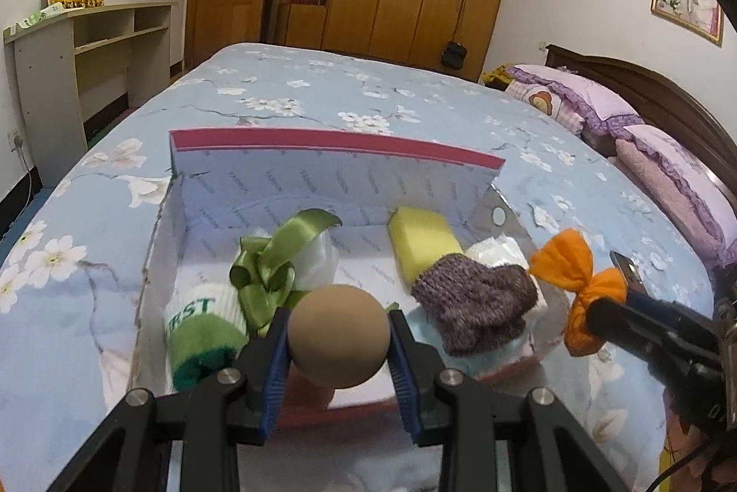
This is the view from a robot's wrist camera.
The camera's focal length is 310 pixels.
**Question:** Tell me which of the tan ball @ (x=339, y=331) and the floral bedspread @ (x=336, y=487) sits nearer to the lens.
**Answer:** Looks like the tan ball.

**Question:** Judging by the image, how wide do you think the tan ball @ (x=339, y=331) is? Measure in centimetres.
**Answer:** Close to 3.4 cm.

